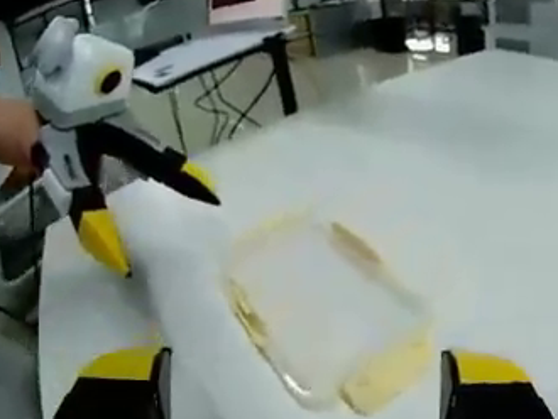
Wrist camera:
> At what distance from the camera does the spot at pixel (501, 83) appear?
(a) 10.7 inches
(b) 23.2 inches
(b)
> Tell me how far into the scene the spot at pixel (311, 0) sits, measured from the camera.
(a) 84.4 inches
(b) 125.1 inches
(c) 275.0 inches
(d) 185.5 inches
(d)
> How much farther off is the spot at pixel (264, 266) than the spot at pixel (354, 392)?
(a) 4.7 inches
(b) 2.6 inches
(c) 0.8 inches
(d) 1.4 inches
(a)
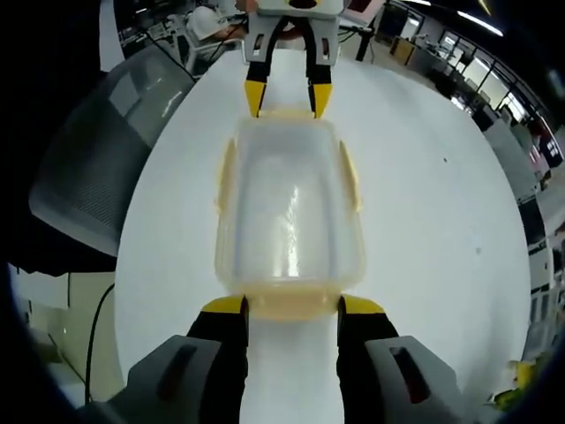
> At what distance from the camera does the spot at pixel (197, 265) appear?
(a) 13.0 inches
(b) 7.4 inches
(b)
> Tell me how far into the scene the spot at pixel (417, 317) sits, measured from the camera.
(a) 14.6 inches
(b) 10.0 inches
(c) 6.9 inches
(c)
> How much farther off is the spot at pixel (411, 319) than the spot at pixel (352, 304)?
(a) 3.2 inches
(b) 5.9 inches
(a)
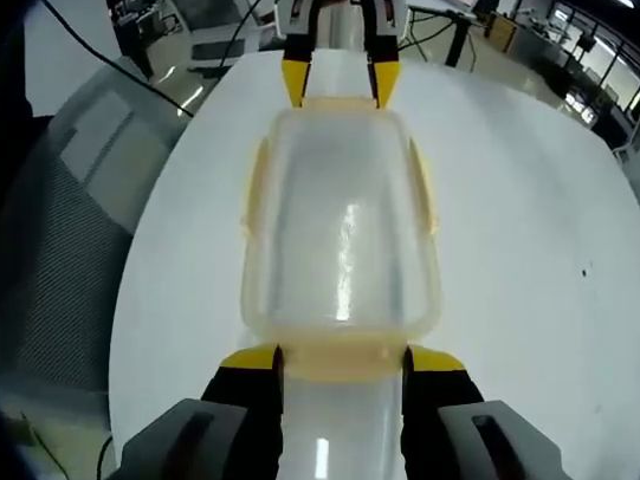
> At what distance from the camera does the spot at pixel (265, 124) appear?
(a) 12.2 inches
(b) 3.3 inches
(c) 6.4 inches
(a)
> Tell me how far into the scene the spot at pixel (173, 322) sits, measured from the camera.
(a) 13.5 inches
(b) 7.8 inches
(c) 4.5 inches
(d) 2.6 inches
(b)
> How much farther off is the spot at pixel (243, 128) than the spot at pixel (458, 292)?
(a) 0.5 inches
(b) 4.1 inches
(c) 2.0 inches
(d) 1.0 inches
(b)
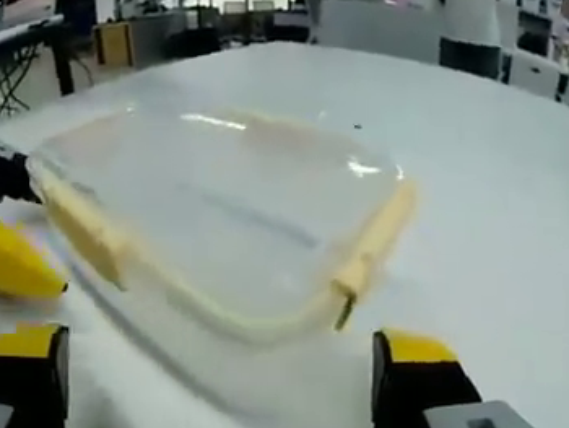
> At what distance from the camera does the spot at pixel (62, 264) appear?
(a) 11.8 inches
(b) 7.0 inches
(b)
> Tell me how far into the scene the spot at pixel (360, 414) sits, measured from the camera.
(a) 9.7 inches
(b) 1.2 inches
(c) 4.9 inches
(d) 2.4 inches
(c)
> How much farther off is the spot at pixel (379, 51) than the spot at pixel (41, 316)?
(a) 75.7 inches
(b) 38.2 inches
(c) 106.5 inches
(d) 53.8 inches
(b)
